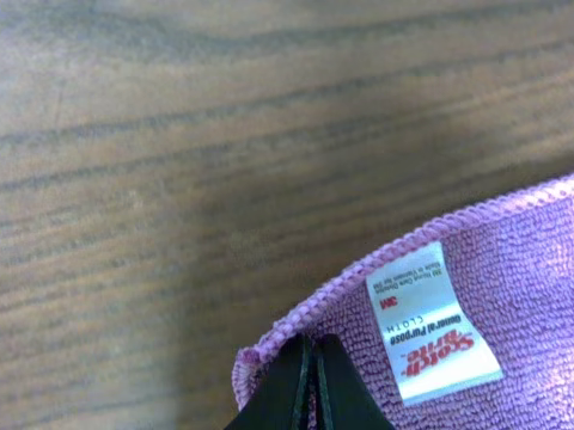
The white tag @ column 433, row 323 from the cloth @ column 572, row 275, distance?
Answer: 3.7 centimeters.
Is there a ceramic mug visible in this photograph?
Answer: No, there is no ceramic mug visible in the photograph.
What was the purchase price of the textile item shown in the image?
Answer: The photograph cannot tell.
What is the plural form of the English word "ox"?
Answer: Oxen
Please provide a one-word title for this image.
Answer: Cloth
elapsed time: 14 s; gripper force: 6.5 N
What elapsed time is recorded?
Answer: 14 seconds
